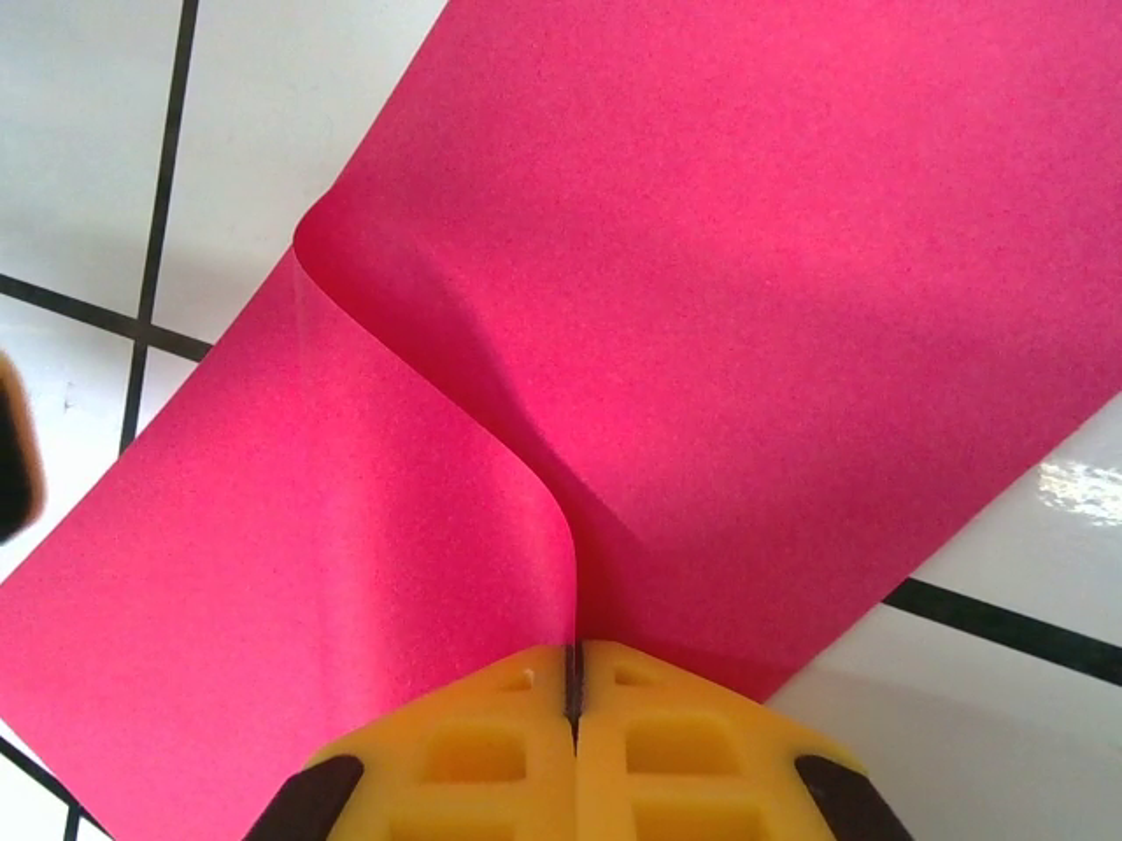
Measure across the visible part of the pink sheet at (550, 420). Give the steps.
Actual size: about 13.8 cm
Edges: (155, 420), (1079, 420)
Size in the image = 1079 - 155 = 924 px
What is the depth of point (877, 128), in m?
0.077
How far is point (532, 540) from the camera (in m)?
0.094
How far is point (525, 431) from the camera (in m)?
0.095
